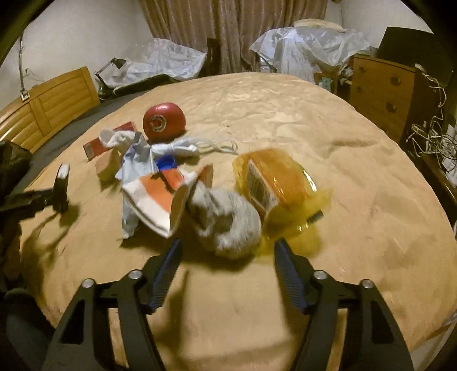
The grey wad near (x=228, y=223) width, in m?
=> Approximately 0.06 metres
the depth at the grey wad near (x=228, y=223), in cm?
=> Approximately 12 centimetres
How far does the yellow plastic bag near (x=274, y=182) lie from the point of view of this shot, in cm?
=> Approximately 12 centimetres
